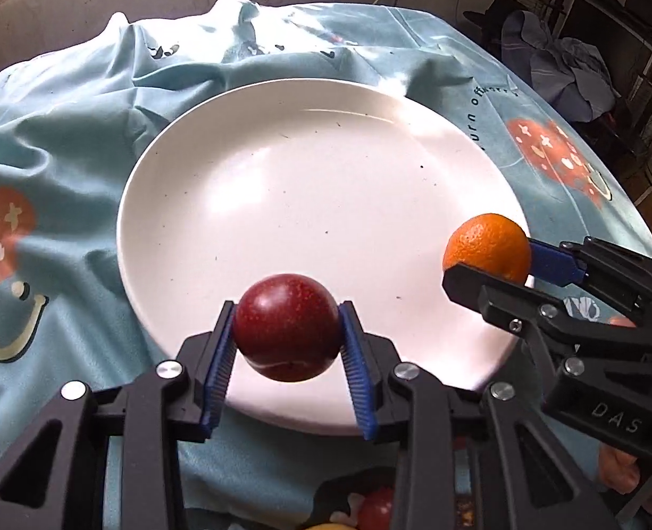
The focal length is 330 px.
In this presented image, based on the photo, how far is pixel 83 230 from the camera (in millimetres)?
167

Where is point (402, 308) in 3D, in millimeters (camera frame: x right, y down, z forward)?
(43, 25, 181)

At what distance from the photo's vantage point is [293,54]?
257mm

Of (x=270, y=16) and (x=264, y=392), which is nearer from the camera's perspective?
(x=264, y=392)

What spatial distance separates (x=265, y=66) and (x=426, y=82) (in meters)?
0.16

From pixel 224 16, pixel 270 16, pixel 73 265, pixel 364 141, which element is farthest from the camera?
pixel 270 16

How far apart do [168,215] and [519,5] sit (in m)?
1.23

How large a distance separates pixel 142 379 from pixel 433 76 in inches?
13.94

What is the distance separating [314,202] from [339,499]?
0.575ft

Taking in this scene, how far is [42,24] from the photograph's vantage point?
17.04 inches

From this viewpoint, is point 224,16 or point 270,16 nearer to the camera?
point 224,16

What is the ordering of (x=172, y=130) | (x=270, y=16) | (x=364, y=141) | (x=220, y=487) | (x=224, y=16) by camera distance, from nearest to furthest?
(x=220, y=487)
(x=172, y=130)
(x=364, y=141)
(x=224, y=16)
(x=270, y=16)

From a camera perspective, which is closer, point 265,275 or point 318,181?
point 265,275

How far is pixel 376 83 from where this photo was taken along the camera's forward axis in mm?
268

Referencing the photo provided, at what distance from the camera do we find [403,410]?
0.244 feet

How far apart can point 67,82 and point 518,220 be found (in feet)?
1.56

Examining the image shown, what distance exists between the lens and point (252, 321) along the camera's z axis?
0.341 feet

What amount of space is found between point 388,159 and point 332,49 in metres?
0.14

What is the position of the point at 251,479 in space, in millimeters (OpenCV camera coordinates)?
(-29, 96, 120)

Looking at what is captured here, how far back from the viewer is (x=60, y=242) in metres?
0.15

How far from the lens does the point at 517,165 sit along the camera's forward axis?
0.26 meters

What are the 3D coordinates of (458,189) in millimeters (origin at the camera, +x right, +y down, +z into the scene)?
(103, -55, 233)

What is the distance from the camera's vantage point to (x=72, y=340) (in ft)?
0.42
